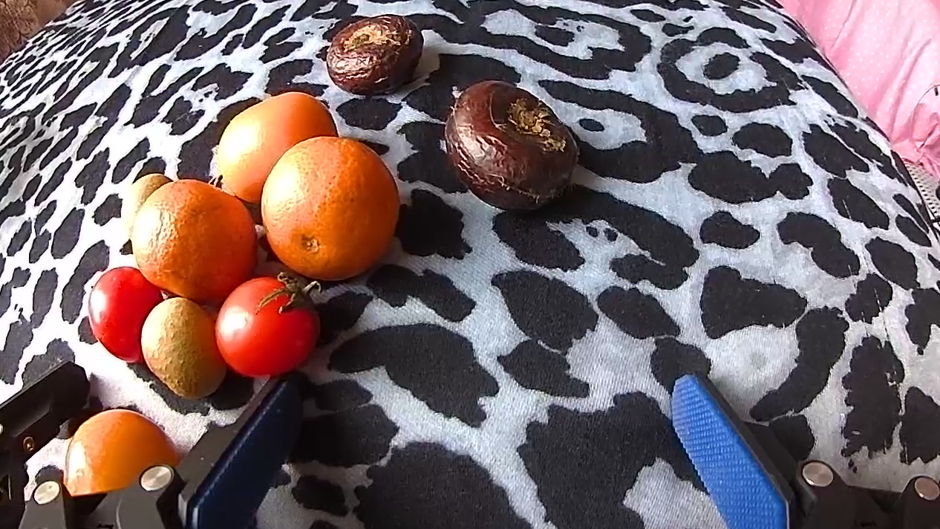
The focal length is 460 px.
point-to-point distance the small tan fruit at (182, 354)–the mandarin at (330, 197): 5.8 centimetres.
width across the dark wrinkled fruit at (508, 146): 4.2 centimetres.
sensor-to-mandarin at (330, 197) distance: 10.8 centimetres.
